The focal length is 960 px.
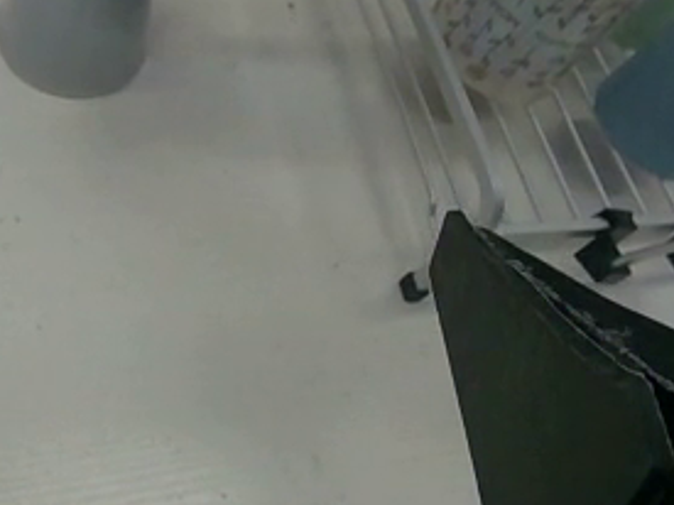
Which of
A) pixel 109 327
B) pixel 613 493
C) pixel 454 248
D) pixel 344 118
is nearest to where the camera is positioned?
pixel 613 493

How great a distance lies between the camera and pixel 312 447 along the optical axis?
0.47 m

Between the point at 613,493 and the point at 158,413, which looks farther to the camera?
the point at 158,413

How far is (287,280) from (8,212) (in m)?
0.15

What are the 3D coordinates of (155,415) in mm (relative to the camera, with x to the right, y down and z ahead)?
(-85, 76, 449)

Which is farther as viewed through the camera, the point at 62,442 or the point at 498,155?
the point at 498,155

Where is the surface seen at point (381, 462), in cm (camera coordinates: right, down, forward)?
(2.0, 10.0, 48.4)

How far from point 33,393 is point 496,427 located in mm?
342

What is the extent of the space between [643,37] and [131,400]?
1.287 ft

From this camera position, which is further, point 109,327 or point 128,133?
point 128,133

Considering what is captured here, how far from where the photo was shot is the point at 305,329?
1.641 feet

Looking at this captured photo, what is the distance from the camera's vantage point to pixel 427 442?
498 millimetres

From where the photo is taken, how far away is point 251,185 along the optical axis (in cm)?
52.7

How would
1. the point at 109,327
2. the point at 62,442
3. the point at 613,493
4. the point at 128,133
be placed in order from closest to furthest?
the point at 613,493, the point at 62,442, the point at 109,327, the point at 128,133

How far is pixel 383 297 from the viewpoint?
528 mm

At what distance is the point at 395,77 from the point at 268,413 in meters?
0.24

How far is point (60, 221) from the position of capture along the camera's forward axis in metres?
0.47

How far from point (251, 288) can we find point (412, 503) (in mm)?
130

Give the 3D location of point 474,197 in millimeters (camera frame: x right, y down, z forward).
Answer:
(80, -34, 582)

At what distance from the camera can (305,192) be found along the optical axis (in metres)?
0.54

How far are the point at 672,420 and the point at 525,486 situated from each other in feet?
0.11

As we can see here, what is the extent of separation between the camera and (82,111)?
0.51 meters

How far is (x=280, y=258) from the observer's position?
0.51 m
